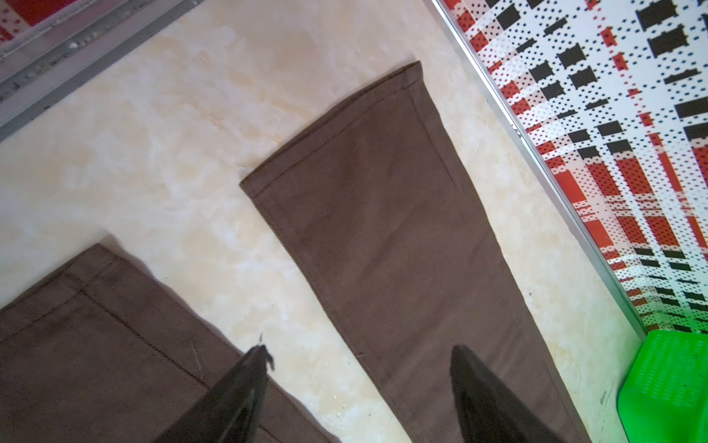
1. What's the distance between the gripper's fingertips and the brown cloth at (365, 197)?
6.6 in
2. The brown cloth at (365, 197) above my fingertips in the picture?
yes
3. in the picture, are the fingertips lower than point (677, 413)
no
